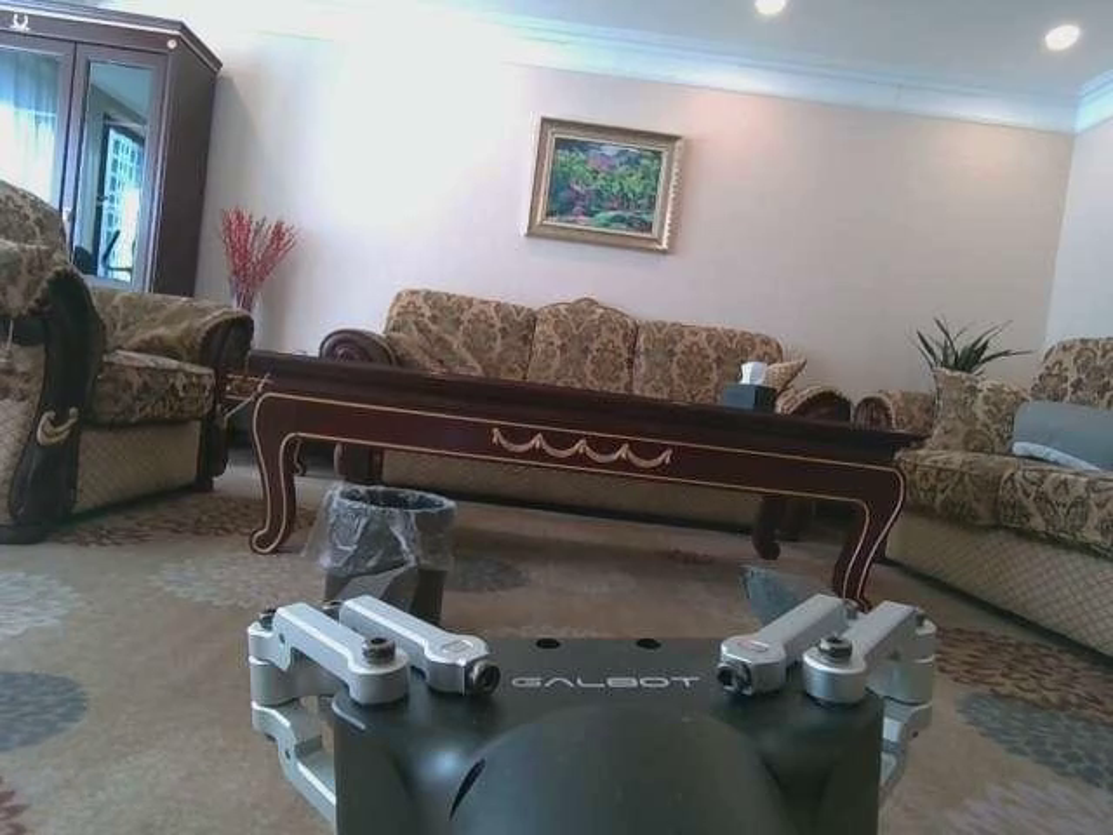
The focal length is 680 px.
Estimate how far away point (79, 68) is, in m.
3.274
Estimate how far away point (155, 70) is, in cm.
328.7
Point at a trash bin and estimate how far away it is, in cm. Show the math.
Pixel: (379, 540)
Opposite edges: (312, 532), (450, 562)
Span in pixels = sqrt((450 - 312)**2 + (562 - 532)**2) = 141 px
Actual span ~ 24.9 cm
Depth = focal length * actual span / span in pixels = 680 * 24.9 / 141 = 120.1 cm
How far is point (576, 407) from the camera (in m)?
1.709
